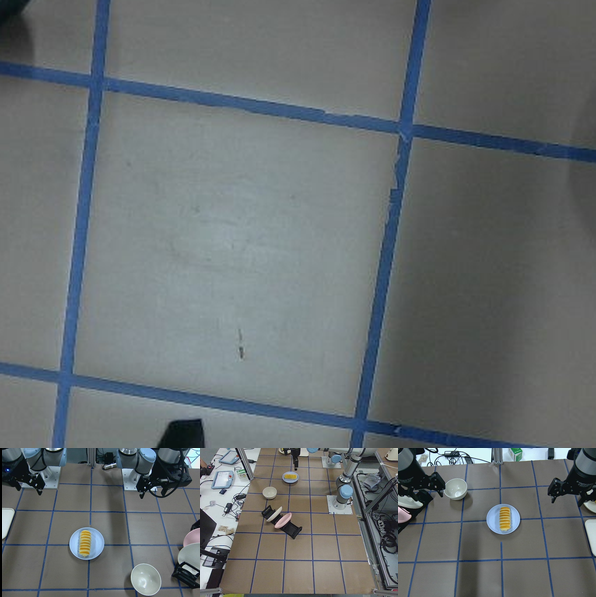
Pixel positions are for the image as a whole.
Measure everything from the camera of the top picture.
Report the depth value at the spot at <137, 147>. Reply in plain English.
I'd estimate 0.510 metres.

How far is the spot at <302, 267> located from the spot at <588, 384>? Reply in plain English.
That's roughly 0.245 metres.

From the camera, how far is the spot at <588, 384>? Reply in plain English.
Maybe 0.505 metres.

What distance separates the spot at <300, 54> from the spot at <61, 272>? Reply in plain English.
Approximately 0.256 metres.

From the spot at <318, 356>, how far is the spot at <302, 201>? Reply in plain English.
Best guess: 0.124 metres.

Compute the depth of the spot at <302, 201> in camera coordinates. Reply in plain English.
About 0.504 metres.

